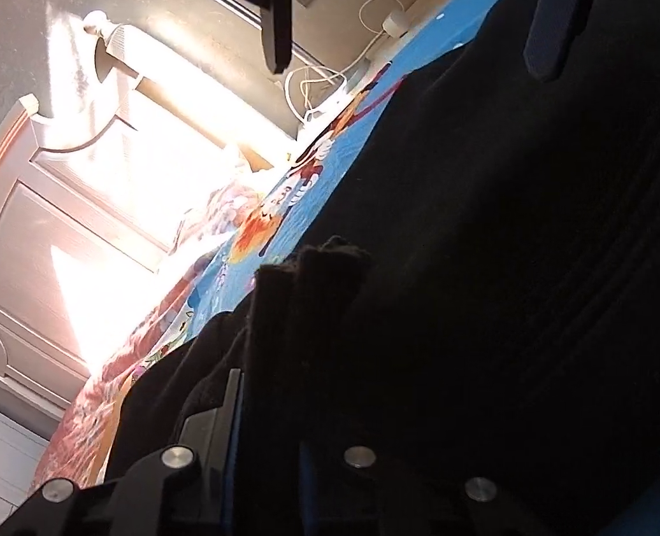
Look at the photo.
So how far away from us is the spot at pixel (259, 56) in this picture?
77.4 cm
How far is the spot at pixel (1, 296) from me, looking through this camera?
99.1 cm
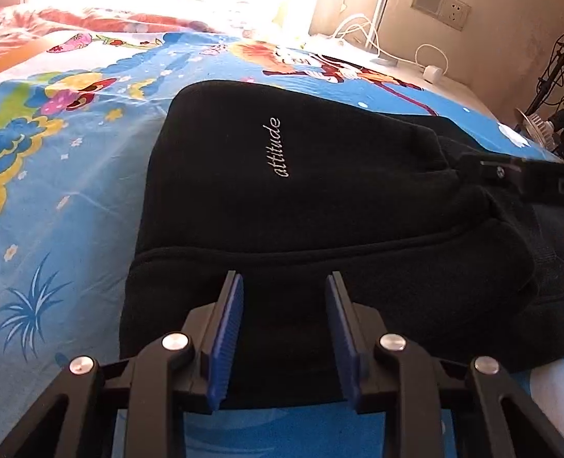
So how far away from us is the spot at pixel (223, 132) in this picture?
18.0 cm
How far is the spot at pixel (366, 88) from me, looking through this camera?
40.2 cm
